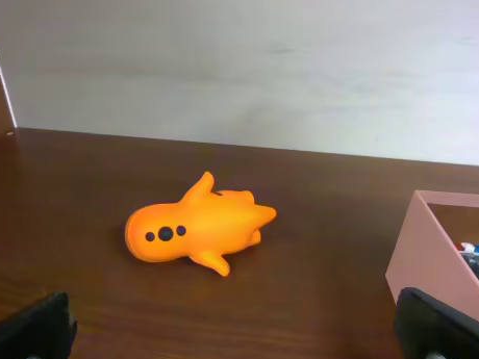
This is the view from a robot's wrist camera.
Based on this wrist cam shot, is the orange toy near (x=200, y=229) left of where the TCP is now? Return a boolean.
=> true
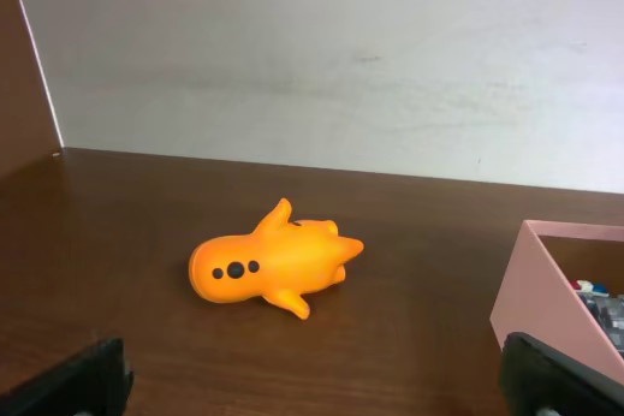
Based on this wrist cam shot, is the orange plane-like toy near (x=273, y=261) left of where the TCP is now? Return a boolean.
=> true
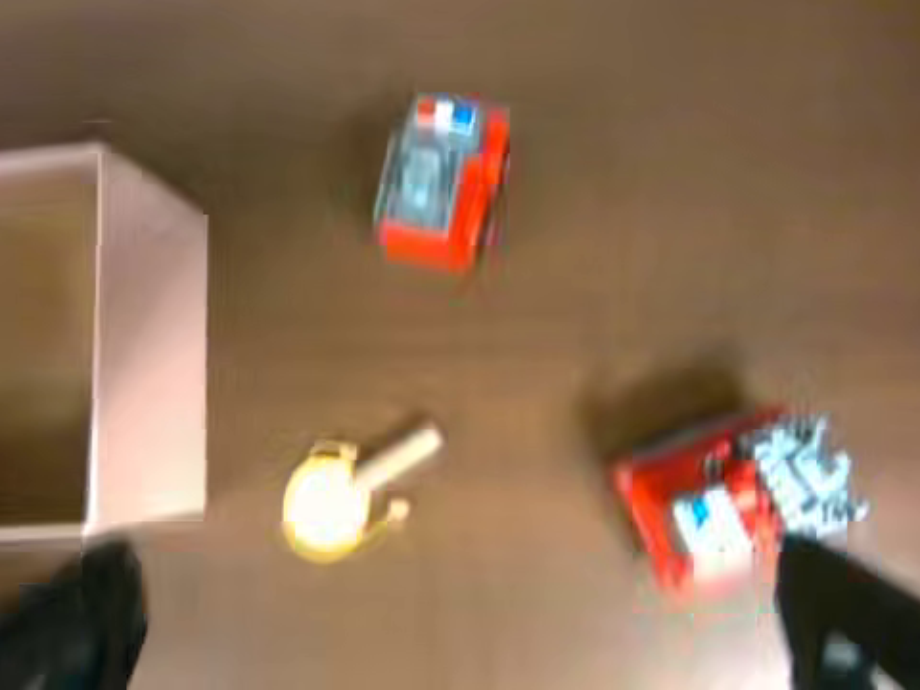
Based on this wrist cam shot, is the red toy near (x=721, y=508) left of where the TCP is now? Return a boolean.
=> false
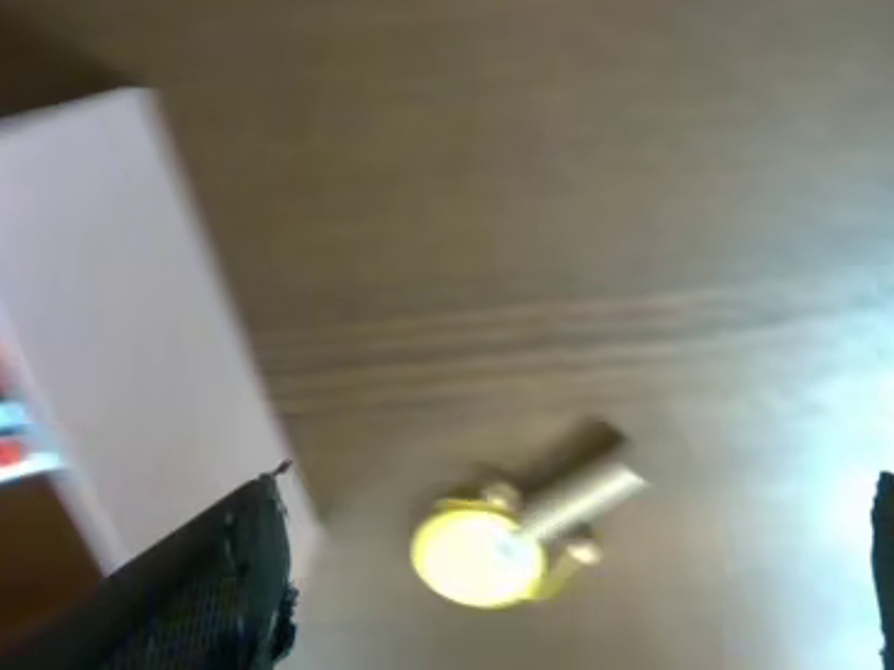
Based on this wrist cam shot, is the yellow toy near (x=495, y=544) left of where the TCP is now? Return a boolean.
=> true
